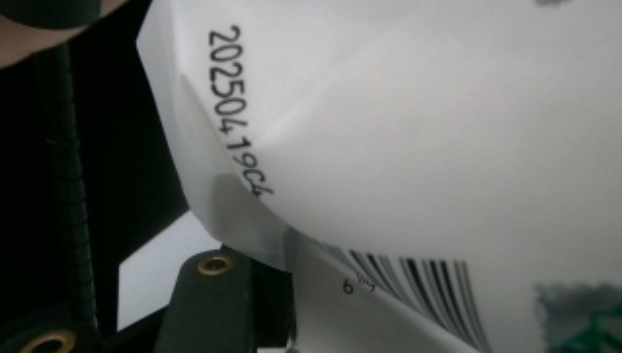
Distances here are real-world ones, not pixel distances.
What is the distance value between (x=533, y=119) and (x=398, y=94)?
0.016 m

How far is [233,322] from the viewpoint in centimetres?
7.4

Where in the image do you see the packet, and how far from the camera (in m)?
[496,137], 0.049 m

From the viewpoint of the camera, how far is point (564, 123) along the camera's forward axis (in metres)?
0.046

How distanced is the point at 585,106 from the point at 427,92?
1.7cm

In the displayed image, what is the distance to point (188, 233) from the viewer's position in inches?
15.24

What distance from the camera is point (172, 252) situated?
0.376 meters

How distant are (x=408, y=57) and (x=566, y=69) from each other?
1.8 centimetres

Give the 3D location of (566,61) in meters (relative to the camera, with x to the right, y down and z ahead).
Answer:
(0.028, -0.013, 0.045)

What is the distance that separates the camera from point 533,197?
48 millimetres

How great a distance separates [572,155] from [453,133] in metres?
0.013

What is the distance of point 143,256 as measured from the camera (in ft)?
1.326

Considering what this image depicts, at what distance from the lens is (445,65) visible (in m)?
0.051

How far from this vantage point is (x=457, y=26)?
5.0cm

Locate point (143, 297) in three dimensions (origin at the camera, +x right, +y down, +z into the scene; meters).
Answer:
(-0.136, 0.098, 0.346)
